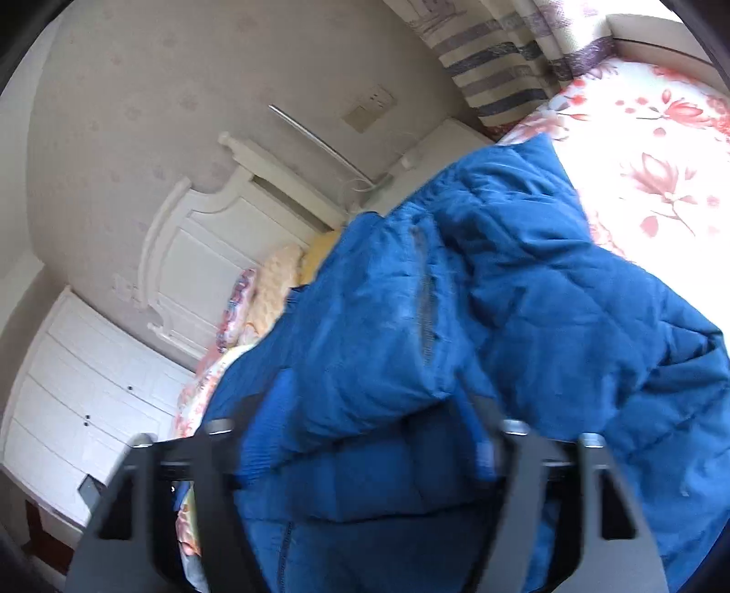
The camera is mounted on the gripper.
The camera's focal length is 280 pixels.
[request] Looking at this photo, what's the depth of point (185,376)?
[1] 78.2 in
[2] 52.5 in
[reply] [1]
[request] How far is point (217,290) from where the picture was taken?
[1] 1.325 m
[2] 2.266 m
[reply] [1]
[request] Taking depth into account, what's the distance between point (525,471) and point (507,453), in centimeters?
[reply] 1.2 cm
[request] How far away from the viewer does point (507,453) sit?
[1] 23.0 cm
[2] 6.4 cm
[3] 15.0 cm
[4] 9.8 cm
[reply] [2]
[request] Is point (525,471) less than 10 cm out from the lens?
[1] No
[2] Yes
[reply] [2]
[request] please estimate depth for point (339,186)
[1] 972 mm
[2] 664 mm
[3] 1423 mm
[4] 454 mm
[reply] [1]
